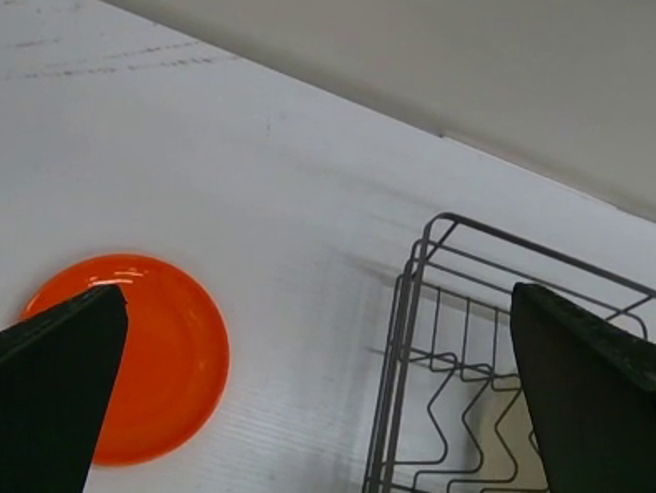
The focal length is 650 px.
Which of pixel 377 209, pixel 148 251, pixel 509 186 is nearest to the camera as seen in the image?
pixel 148 251

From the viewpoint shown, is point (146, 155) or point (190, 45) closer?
point (146, 155)

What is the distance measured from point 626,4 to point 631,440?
49.9 cm

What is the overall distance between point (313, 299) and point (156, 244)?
136 mm

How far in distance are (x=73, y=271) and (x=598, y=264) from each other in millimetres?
517

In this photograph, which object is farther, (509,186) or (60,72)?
(509,186)

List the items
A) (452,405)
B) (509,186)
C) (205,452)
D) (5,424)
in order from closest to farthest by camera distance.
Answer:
(5,424), (205,452), (452,405), (509,186)

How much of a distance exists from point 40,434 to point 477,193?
0.59 metres

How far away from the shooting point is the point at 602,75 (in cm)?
56.6

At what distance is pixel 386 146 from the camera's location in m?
0.64

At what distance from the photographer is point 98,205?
20.26 inches

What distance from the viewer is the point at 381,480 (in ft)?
1.70

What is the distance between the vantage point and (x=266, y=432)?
502 mm

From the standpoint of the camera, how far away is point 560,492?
4.54 inches

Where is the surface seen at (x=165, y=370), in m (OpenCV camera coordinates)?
(-0.120, 0.092, 0.486)

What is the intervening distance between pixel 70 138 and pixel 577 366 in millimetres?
498

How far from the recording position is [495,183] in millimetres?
673

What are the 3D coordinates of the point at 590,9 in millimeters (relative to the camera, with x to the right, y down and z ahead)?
(208, -188, 504)

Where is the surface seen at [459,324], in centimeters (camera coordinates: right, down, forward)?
(12.1, 7.1, 59.7)

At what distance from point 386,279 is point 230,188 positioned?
0.16 meters

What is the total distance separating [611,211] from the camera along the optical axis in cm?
71.9

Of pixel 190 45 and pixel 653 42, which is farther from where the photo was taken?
pixel 190 45

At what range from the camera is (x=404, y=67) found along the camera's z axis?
60.3 cm
